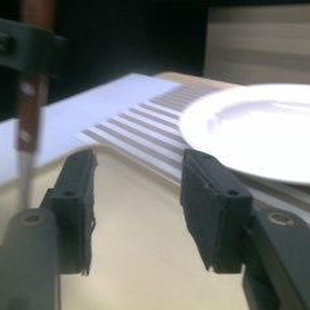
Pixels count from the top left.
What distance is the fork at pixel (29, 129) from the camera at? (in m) Its depth is about 0.152 m.
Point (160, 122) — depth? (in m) 0.405 m, roughly.
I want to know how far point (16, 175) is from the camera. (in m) The camera is 0.315 m from point (16, 175).
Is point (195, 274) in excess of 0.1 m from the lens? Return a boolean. true
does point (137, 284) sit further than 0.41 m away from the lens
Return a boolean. false
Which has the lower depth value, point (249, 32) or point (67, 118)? Point (67, 118) is closer to the camera.
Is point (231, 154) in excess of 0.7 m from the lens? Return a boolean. false
